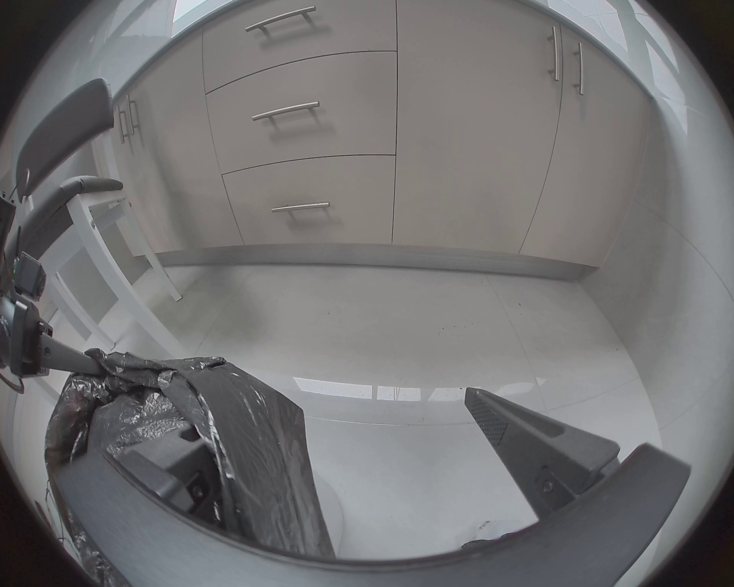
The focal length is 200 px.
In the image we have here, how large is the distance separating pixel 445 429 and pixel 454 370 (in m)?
0.120

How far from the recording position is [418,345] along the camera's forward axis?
41.3 centimetres

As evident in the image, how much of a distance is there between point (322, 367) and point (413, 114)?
21.29 inches

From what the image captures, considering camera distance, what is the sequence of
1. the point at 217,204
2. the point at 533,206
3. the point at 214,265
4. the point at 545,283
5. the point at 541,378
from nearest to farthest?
the point at 541,378 → the point at 533,206 → the point at 217,204 → the point at 545,283 → the point at 214,265

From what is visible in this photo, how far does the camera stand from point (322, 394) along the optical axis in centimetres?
33.6

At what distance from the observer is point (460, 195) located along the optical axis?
0.405 meters

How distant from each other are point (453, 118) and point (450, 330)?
0.461 meters

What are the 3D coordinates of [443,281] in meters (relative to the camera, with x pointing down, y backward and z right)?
(-0.038, -0.575, 0.233)

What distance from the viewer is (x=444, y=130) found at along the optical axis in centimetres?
31.6

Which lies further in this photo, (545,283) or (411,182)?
(545,283)

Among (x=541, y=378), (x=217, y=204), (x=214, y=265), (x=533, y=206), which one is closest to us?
(x=541, y=378)

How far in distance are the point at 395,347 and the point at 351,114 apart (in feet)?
1.625

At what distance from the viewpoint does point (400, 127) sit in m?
0.325

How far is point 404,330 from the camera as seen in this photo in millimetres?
444

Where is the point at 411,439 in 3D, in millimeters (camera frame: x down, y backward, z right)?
(238, -275, 74)

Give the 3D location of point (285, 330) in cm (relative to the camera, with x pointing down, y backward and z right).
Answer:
(8.8, -45.0, -19.3)

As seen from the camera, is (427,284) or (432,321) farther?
(427,284)

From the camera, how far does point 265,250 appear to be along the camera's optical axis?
63.3 centimetres

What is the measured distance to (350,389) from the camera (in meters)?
0.345

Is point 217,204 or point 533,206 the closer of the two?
point 533,206

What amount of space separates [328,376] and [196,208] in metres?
0.632

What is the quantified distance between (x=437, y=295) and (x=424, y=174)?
12.21 inches

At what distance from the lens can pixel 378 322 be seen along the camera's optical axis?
1.522 feet
